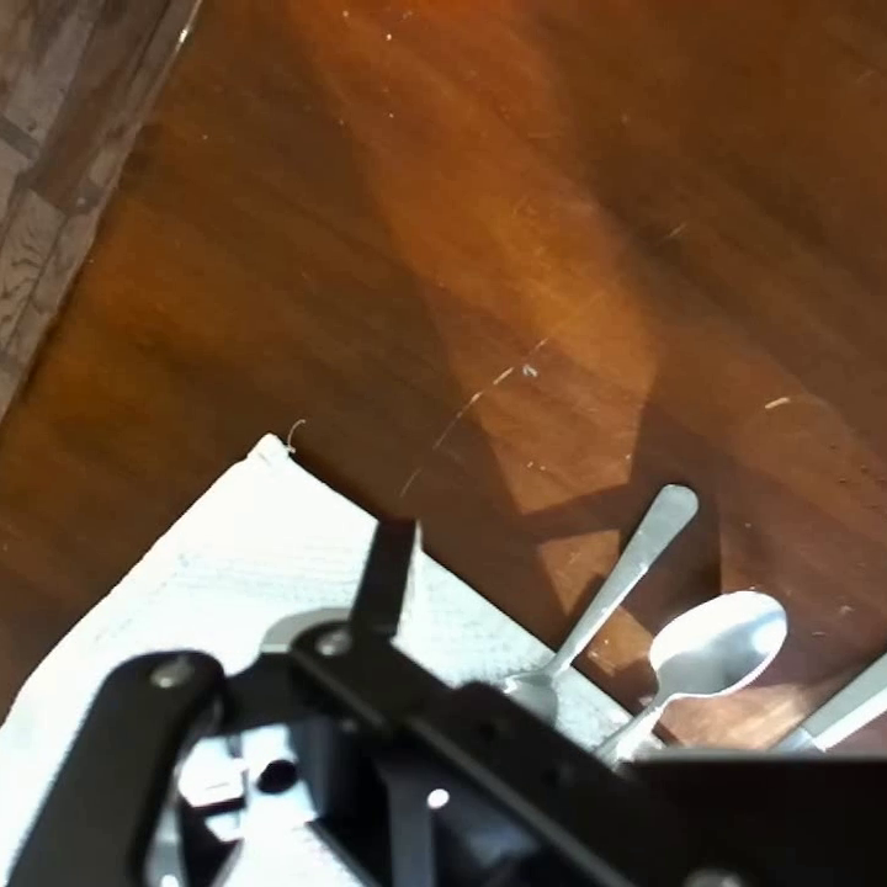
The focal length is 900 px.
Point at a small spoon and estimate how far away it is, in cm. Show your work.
Position in the image: (717, 644)
Opposite edges: (659, 632), (698, 696)
Size in the image = sqrt((698 - 659)^2 + (696 - 632)^2) = 75 px
True size ≈ 2.6 cm
Distance = focal length * true size / size in the image = 900 * 2.6 / 75 = 31.2 cm
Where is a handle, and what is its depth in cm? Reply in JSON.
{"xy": [673, 509], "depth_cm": 29.3}
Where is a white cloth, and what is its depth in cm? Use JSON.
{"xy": [258, 558], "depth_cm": 32.0}
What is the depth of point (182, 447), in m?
0.311
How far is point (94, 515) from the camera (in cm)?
32.8
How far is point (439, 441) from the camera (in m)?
0.296
